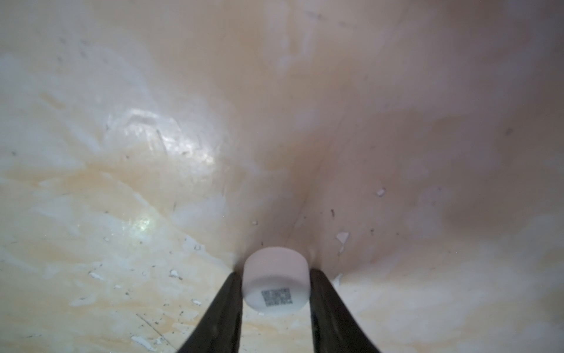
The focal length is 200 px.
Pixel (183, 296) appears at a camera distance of 10.2 centimeters.
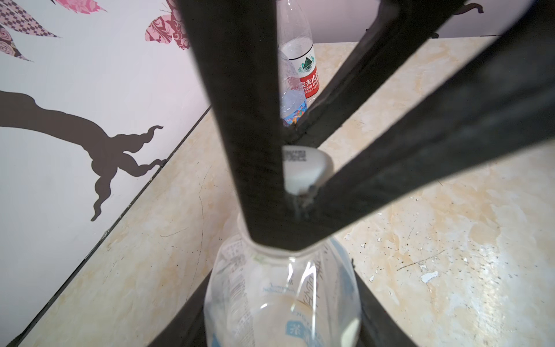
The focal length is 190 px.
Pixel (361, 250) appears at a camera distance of 27.5 centimeters.
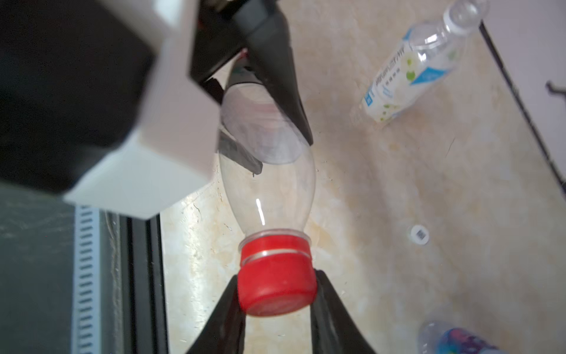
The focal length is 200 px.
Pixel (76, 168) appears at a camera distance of 3.7 centimeters.
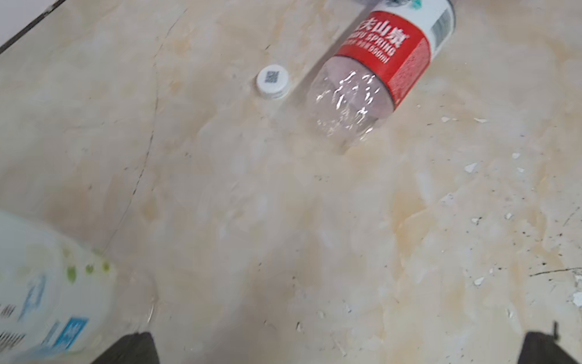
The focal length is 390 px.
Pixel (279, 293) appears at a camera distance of 28.6 centimeters.
